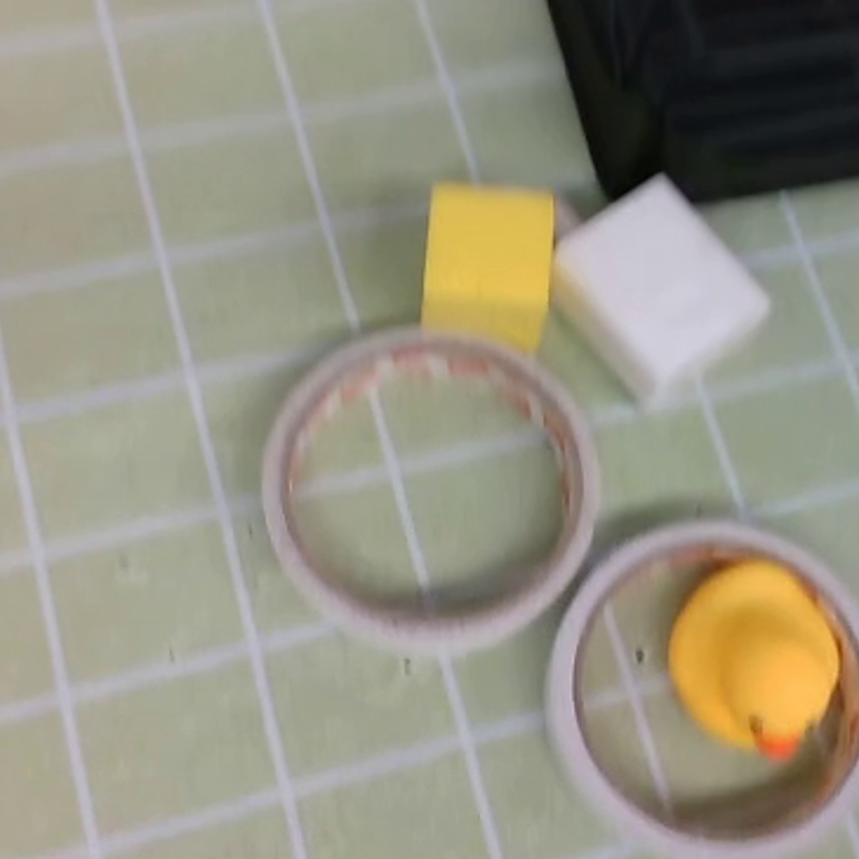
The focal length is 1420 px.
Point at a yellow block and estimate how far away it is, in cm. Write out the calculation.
Pixel: (490, 262)
Opposite edges: (482, 336), (496, 186)
Size in the image = √((496 - 482)² + (336 - 186)²) = 151 px
Physical size ≈ 4.4 cm
Distance = focal length · physical size / size in the image = 1420 · 4.4 / 151 = 41.4 cm
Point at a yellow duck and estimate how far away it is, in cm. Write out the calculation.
Pixel: (756, 657)
Opposite edges: (686, 598), (822, 714)
Size in the image = √((822 - 686)² + (714 - 598)²) = 179 px
Physical size ≈ 5.0 cm
Distance = focal length · physical size / size in the image = 1420 · 5.0 / 179 = 39.7 cm
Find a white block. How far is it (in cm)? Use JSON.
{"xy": [662, 288], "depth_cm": 41.9}
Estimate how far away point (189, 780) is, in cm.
37.8
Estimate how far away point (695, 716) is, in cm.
40.2
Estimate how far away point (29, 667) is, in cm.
38.1
